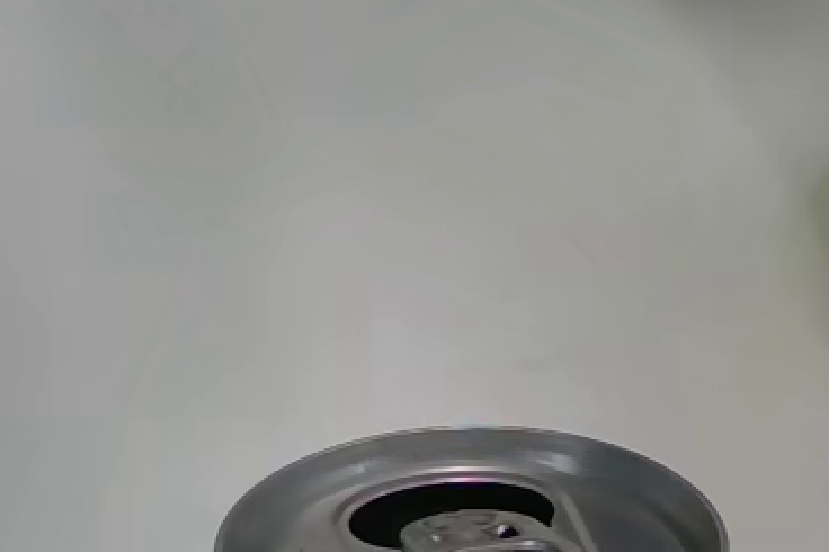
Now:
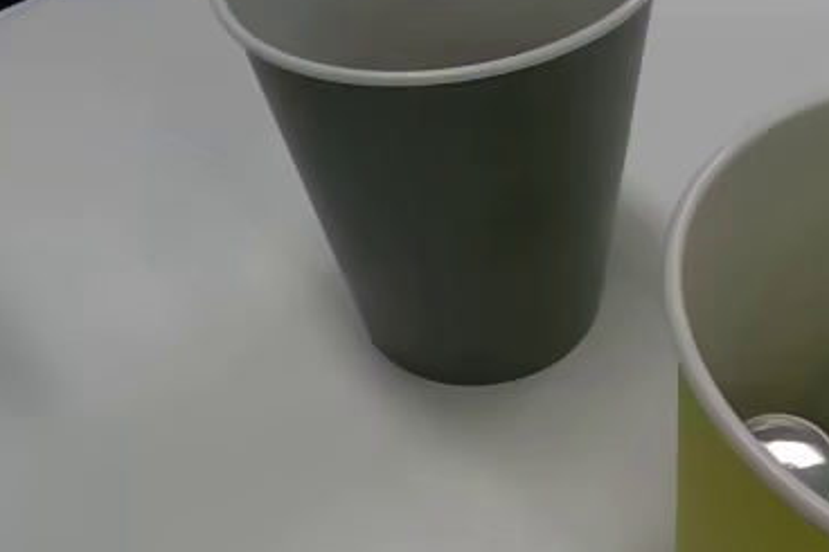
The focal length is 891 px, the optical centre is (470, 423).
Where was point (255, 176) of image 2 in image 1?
out of view
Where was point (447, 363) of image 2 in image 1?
out of view
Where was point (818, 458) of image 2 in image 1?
out of view
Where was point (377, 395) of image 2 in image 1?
out of view
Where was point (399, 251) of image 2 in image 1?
out of view
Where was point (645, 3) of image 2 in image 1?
out of view
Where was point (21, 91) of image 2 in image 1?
out of view
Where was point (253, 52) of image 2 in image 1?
out of view
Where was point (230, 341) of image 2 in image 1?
out of view
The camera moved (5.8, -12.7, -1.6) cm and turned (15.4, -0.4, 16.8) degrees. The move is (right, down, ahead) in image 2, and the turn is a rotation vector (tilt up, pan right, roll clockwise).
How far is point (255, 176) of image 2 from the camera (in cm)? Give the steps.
Match in image 1: out of view, so can't triangulate
Depth ≈ 65.6 cm
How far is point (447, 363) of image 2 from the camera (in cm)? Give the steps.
Match in image 1: out of view, so can't triangulate
Depth ≈ 51.5 cm
